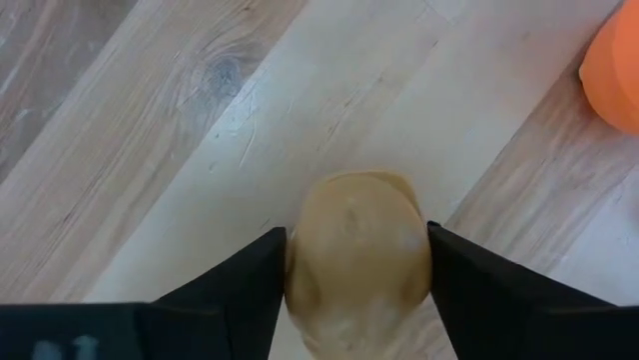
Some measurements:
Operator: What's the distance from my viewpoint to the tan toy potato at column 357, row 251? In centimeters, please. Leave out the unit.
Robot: 8.8
